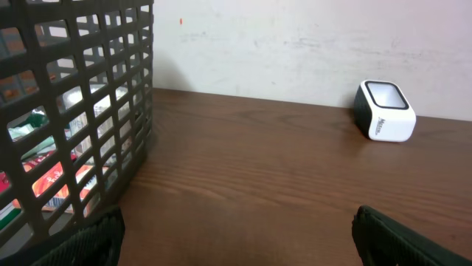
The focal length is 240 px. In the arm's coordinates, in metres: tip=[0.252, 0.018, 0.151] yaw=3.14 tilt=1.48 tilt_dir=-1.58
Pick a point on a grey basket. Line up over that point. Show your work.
Grey basket: pixel (76, 43)
Spot straight below the gripper: below the picture
Offset right in the picture ≈ -0.119 m
Offset up in the picture ≈ 0.115 m
Picture right, in the arm's axes = (cos(yaw), sin(yaw)) = (cos(3.14), sin(3.14)) = (-1.000, 0.002)
Picture up, in the arm's axes = (-sin(yaw), cos(yaw)) = (-0.002, -1.000)
Move = offset right × picture right + offset up × picture up = -0.119 × (-1.000, 0.002) + 0.115 × (-0.002, -1.000) = (0.119, -0.115) m
Goal = tip + move = (0.252, 0.018) + (0.119, -0.115) = (0.371, -0.097) m
Distance to move = √(0.119² + (-0.115)²) = 0.165 m
Lined up before the move (within 0.02 m)? 0.165 ≥ 0.02, so no
